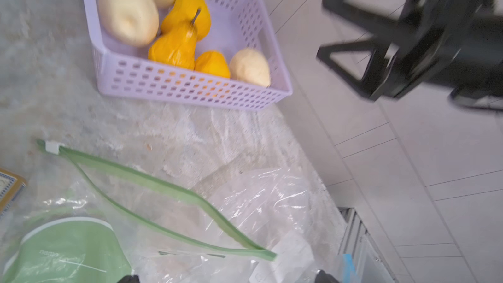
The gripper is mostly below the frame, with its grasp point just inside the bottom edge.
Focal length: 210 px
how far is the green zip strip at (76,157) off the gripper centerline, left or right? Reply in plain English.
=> About 16.8 cm left, I think.
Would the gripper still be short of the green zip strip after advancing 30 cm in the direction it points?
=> no
